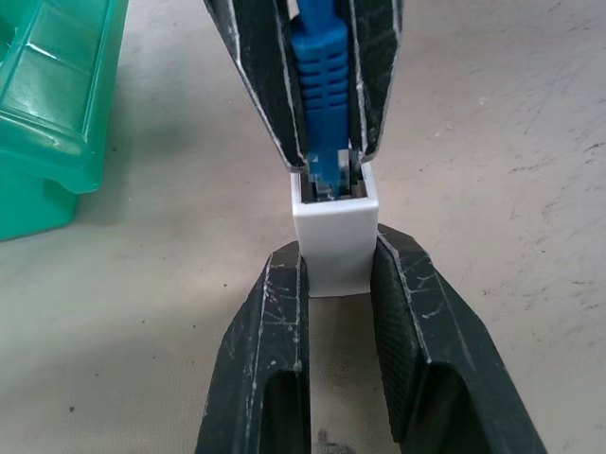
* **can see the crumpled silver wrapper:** no
* **white coupler position in the image:** (333, 242)
* **the spot at pixel (367, 281) camera depth:** 3.7 inches
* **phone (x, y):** not found
